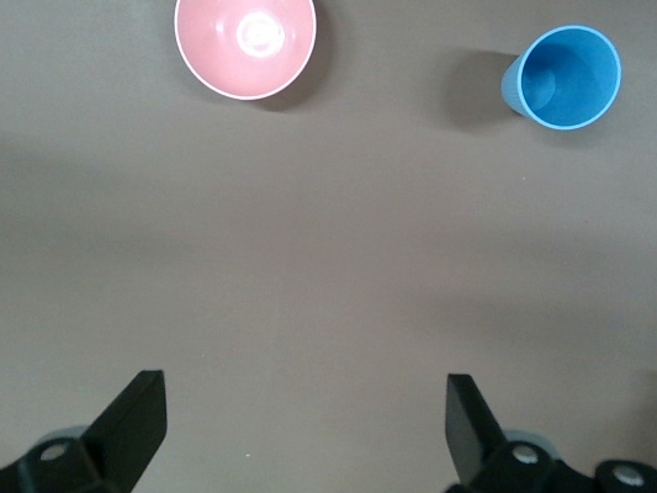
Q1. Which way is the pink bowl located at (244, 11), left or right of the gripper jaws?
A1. Left.

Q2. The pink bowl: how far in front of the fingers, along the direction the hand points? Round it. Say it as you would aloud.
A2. Thirty-six centimetres.

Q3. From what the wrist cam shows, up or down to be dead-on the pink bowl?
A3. Up.

